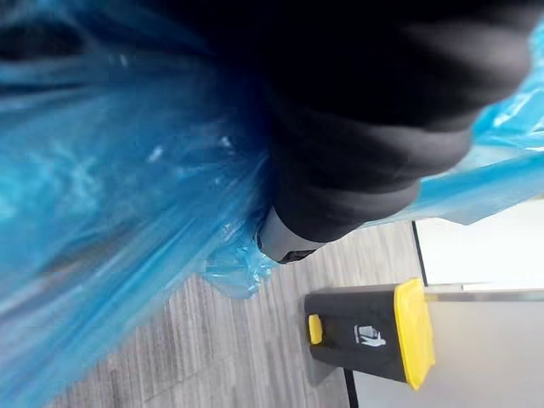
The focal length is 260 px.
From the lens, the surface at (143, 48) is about 6.8cm away.
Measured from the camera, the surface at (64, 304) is 11.5cm away.
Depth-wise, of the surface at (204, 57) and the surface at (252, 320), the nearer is the surface at (204, 57).
